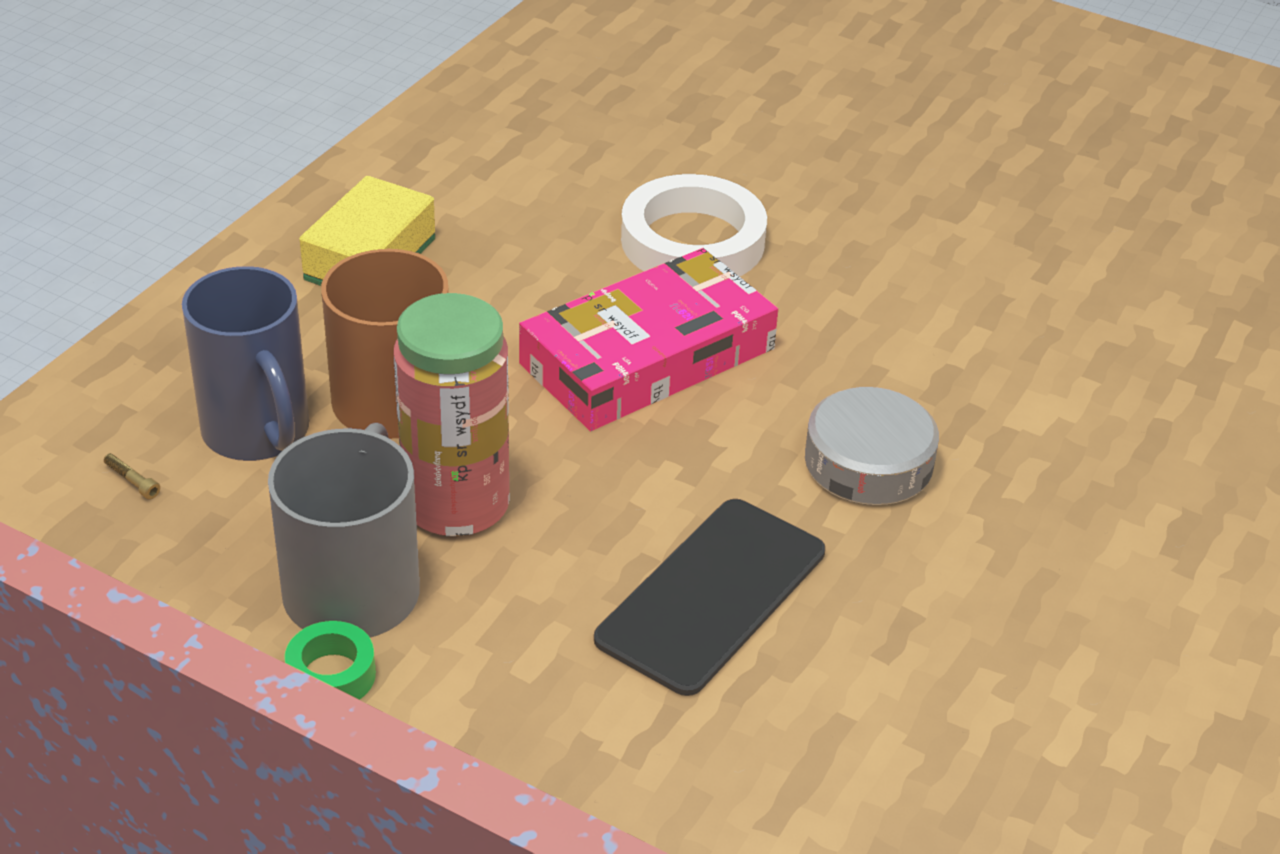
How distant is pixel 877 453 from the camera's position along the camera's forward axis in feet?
4.12

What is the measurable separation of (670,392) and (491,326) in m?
0.22

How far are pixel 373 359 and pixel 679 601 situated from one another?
0.25 meters

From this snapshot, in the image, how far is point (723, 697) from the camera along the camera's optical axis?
3.757ft

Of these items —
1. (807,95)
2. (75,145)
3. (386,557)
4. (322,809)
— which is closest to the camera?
(322,809)

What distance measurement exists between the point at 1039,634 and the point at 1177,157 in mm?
563

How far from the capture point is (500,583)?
1208 mm

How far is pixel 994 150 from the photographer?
159.1 centimetres

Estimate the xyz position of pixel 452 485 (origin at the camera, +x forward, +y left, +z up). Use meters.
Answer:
(1.200, 0.114, -0.036)

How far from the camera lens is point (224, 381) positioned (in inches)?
48.77

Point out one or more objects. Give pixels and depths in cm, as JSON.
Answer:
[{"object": "mug", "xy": [366, 343], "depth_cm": 125.1}, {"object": "jar", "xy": [454, 411], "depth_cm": 116.1}]

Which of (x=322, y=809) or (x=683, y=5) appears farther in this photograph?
(x=683, y=5)

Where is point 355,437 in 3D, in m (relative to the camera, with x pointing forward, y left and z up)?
(1.168, 0.169, -0.006)

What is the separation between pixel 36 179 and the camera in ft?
9.17

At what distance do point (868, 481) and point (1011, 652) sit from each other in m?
0.15

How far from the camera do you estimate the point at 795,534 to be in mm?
1237

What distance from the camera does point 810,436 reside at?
1274 mm

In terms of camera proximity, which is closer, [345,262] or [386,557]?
[386,557]
